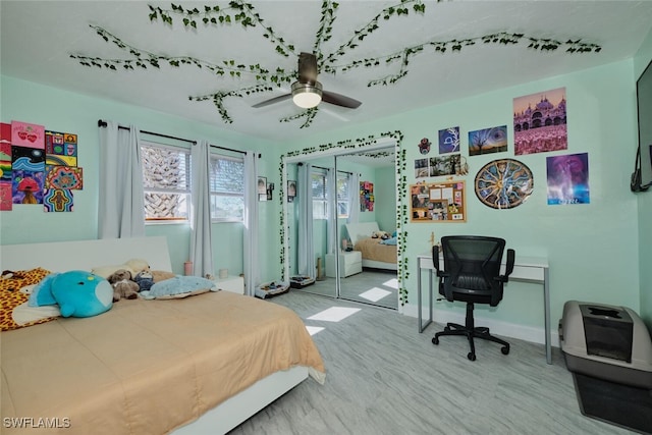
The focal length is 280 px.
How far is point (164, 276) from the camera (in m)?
2.885
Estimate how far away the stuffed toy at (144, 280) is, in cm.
264.6
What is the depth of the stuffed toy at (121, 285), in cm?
247.1
